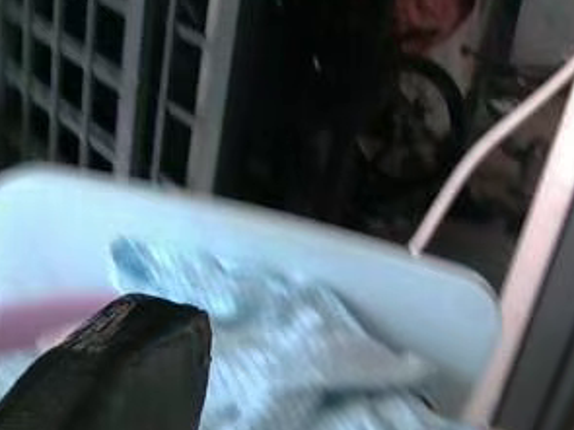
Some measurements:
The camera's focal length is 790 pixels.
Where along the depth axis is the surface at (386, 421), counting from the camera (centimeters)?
Somewhere near 42.7 cm.

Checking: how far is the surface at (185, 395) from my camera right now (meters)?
Depth: 0.096 m.

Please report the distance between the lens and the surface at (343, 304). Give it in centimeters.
That's 56.2 cm.

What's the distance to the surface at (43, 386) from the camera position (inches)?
3.0 in from the camera.

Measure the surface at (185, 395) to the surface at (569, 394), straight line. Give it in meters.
The distance is about 0.846 m.

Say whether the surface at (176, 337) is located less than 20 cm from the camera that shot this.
Yes

